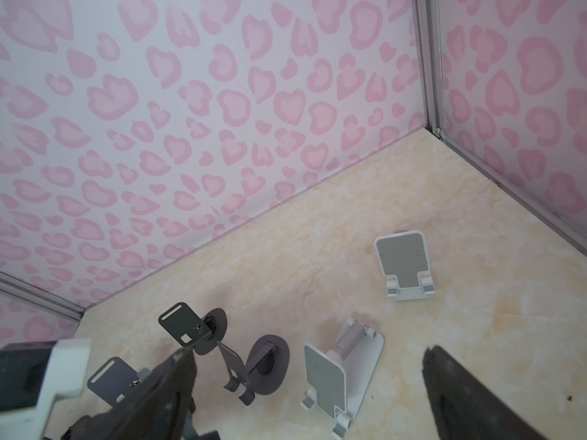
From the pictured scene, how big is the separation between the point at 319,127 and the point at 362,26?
0.197m

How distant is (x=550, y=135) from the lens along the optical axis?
341 mm

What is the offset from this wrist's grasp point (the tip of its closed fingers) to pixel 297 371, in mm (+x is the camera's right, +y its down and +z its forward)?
(3, 170, 287)

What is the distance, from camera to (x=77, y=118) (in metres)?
0.518

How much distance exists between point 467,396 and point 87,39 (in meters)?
0.649

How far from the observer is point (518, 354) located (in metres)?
0.271

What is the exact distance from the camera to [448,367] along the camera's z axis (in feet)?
0.249

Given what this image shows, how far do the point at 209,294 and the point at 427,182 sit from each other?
52.7 cm

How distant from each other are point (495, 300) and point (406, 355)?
0.448ft

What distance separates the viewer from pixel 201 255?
0.696 metres

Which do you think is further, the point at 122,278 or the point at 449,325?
the point at 122,278

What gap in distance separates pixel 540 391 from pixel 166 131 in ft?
2.333

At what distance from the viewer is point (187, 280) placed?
656 mm

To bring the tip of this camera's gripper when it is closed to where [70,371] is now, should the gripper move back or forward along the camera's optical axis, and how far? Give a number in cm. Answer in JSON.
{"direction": "forward", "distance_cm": 7.2}

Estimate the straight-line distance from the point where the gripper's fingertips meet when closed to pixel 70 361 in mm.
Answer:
169

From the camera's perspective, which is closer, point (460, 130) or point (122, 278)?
point (460, 130)

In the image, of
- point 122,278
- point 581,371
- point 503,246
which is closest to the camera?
point 581,371

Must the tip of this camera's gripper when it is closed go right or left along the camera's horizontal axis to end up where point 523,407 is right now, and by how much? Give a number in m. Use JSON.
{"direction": "right", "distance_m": 0.240}

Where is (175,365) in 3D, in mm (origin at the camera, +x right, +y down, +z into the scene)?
(-41, 48, 89)

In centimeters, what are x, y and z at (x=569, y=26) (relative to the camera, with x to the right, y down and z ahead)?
(31.7, -20.8, 26.6)

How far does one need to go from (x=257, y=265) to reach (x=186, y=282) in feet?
0.729

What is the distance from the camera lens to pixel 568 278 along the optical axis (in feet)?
0.944

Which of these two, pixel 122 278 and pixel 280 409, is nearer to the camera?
pixel 280 409

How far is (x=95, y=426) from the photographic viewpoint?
6.6cm

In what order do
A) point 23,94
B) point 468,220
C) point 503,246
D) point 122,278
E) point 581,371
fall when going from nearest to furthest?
1. point 581,371
2. point 503,246
3. point 468,220
4. point 23,94
5. point 122,278

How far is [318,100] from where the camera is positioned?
549mm

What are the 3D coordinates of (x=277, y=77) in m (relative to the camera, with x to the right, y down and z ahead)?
(-0.032, -0.275, 0.512)
